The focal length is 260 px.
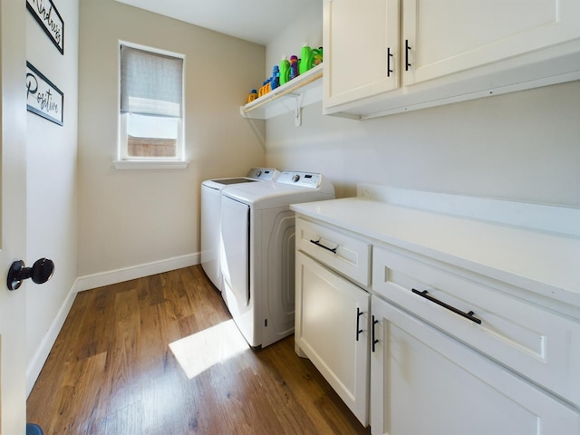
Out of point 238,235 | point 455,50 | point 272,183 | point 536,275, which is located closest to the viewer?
point 536,275

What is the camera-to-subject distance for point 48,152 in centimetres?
152

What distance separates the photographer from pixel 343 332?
3.76ft

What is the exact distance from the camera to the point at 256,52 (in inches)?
116

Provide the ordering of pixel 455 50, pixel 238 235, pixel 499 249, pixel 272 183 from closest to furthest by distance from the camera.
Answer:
pixel 499 249
pixel 455 50
pixel 238 235
pixel 272 183

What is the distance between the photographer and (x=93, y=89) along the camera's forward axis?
7.13ft

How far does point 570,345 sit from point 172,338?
1858 mm

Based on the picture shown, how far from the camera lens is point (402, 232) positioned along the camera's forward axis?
93cm

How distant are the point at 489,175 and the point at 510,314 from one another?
2.48 ft

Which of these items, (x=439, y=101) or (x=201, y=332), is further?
(x=201, y=332)

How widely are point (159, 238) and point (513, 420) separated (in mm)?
2731

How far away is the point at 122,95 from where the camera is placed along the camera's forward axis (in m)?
2.32

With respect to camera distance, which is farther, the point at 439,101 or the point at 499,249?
the point at 439,101

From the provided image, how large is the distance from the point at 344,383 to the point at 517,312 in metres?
0.80

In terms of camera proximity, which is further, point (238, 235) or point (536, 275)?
point (238, 235)

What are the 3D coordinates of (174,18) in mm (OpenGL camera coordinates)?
(-1083, 1864, -2459)

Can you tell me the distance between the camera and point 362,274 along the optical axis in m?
1.02

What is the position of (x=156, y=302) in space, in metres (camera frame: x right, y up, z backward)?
(-1.09, -0.69, -2.13)

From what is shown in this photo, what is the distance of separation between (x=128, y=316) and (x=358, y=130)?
2132mm

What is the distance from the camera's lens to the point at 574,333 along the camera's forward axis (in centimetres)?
52

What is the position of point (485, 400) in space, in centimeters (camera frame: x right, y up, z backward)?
(51, -48, -69)

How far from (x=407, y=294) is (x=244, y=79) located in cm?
285

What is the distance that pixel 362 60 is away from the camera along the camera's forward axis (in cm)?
126
